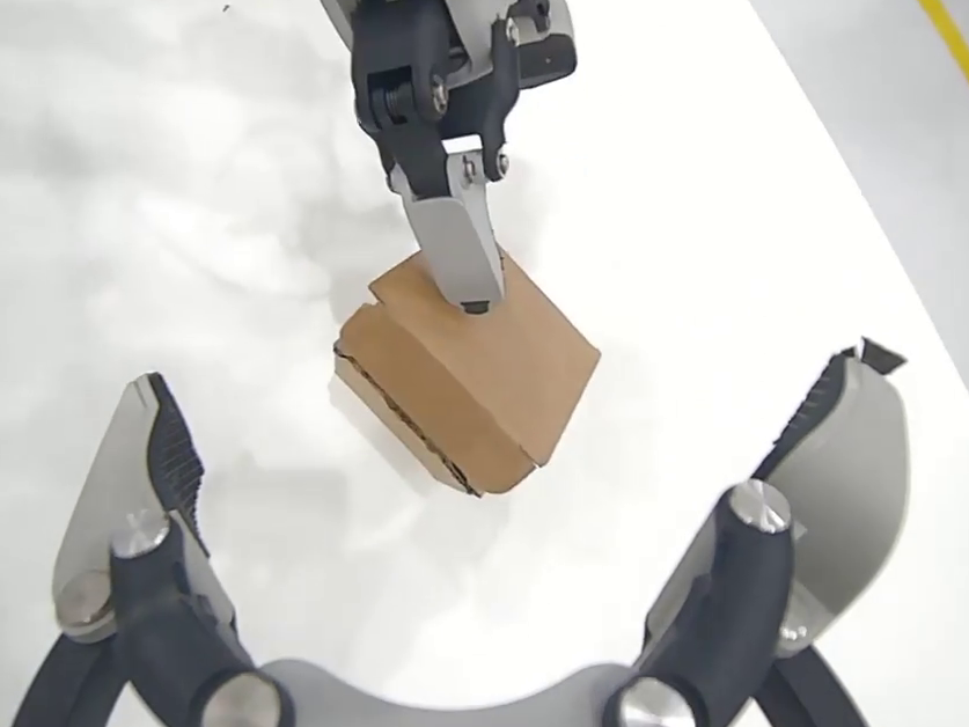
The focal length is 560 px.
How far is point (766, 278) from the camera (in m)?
0.35
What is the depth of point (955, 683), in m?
0.34
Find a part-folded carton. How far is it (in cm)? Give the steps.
Position in the image: (469, 383)
Edges: (383, 273), (552, 453)
Span in pixels = sqrt((552 - 383)^2 + (453 - 273)^2) = 247 px
Physical span ≈ 8.2 cm
Distance from the camera = focal length * physical span / span in pixels = 560 * 8.2 / 247 = 18.6 cm
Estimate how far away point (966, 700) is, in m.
0.34
